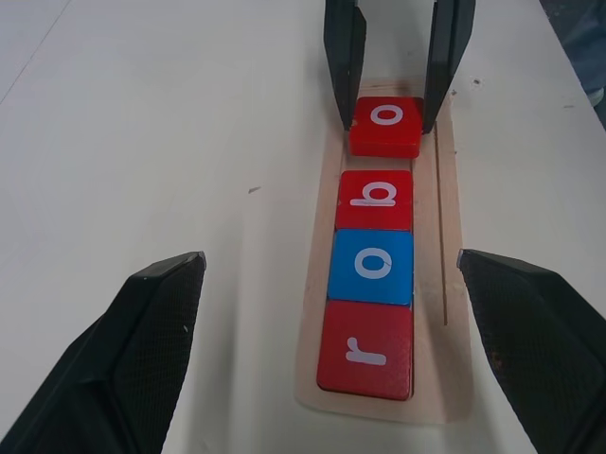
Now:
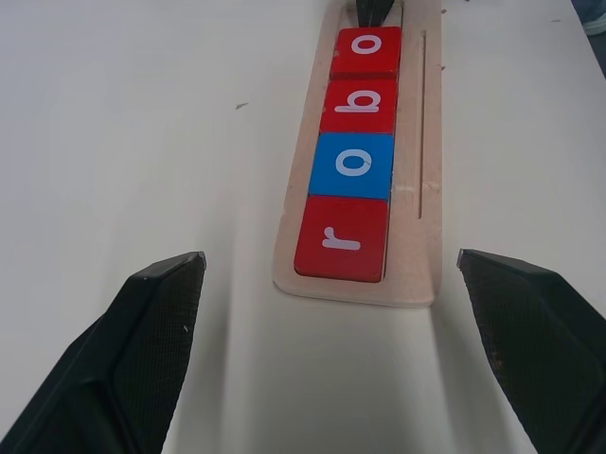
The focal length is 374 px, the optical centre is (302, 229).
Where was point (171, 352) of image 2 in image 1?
on the gripper
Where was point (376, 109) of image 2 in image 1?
[392, 203]
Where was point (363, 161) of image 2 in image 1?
[382, 261]
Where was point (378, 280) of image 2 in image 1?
[406, 398]
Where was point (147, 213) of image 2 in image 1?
hidden
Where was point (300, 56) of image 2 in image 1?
[311, 139]
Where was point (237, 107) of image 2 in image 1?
[250, 191]
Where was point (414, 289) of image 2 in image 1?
[445, 408]
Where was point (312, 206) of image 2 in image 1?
[333, 312]
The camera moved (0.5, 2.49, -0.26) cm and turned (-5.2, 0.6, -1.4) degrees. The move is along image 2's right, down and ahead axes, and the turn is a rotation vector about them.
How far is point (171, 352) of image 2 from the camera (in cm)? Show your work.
Match in image 1: it moves with the camera, so can't triangulate
Depth ≈ 7.7 cm
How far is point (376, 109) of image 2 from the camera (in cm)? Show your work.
Match in image 1: (392, 203)
Lens distortion: small
Without the rotation = (392, 203) rotated by (5.2, -0.6, 1.4) degrees = (390, 171)
Shift in y = 171 − 109 = 62 px
Pixels from centre = 171 − 229 = -58 px
Depth = (focal length × move down − pixels from centre × move ahead) / shift = (374 × 2.49 − (-58) × (-0.26)) / 62 = (931.26 − 15.08) / 62 = 916.18 / 62 = 14.8 cm
